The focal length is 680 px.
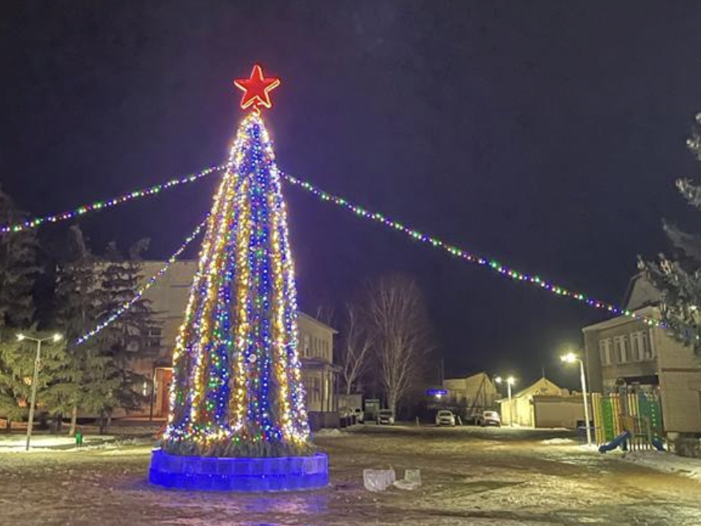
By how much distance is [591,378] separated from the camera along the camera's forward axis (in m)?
43.2

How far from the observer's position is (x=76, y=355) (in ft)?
98.5

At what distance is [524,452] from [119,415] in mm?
29497

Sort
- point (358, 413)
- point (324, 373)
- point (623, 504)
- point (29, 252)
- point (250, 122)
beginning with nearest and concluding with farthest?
point (623, 504)
point (250, 122)
point (29, 252)
point (324, 373)
point (358, 413)

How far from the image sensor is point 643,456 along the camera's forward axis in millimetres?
25003

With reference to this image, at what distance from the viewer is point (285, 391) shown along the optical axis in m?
14.4

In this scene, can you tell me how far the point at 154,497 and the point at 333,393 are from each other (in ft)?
125

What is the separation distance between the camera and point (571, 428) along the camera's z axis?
53370 millimetres

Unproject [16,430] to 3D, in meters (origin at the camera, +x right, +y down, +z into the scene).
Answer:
(-18.05, 9.04, 35.70)

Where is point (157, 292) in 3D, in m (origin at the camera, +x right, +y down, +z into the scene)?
(-14.21, 2.17, 49.13)

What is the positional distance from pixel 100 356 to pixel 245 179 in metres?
19.5

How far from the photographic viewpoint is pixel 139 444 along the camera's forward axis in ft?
91.5

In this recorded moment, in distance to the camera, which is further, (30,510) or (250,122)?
(250,122)

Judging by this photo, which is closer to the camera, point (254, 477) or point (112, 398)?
point (254, 477)

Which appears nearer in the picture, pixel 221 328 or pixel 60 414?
pixel 221 328

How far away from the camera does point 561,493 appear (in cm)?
1466

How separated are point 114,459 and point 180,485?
835 centimetres

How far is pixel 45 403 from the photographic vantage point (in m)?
29.2

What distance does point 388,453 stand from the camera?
25182 mm

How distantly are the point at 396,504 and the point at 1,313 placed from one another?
72.7ft

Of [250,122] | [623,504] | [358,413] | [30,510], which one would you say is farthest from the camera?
[358,413]

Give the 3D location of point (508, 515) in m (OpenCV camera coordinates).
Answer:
(2.63, 4.21, 11.44)

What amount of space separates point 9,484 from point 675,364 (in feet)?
98.6
